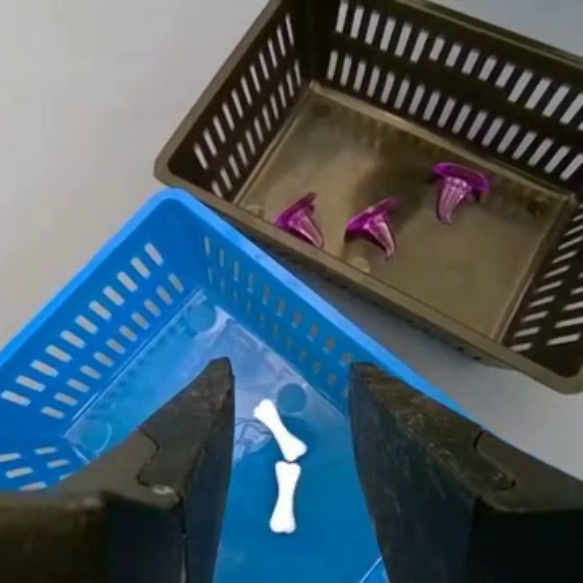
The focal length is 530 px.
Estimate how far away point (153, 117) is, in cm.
25.7
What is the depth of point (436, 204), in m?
0.225
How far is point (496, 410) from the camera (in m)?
0.201
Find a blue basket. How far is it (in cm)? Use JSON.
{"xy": [180, 298], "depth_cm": 21.8}
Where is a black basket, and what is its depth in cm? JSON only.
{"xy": [368, 89], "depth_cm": 23.3}
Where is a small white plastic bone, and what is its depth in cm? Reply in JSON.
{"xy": [266, 413], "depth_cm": 20.6}
